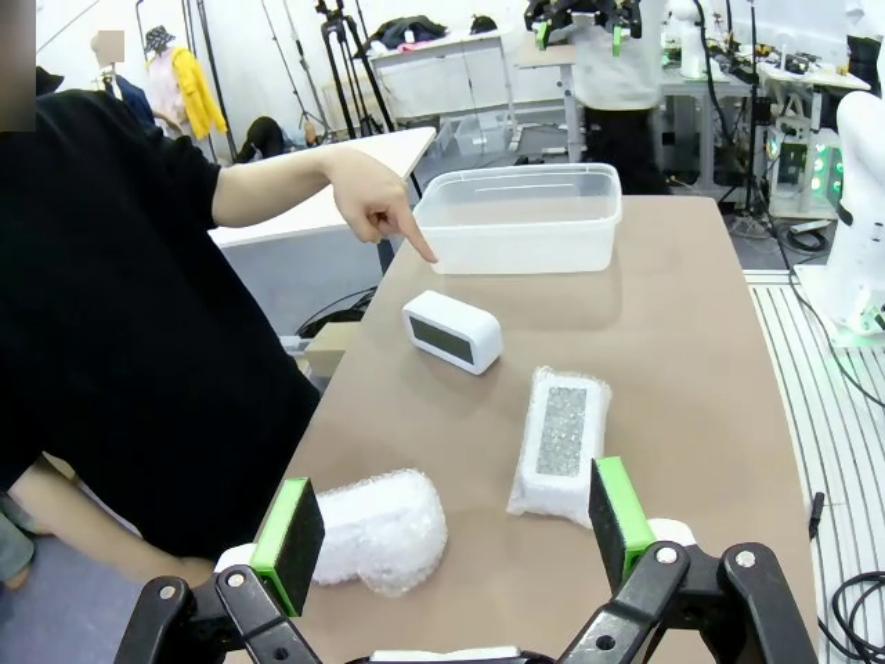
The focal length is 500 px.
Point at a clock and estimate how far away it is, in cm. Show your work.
Pixel: (459, 332)
Opposite edges: (404, 306), (500, 352)
Span in pixels = √((500 - 404)² + (352 - 306)²) = 106 px
Real span ≈ 14.0 cm
Depth = focal length × real span / span in pixels = 500 × 14.0 / 106 = 66.0 cm
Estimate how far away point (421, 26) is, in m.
2.995
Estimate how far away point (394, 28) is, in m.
2.988
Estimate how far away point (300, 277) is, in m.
2.743
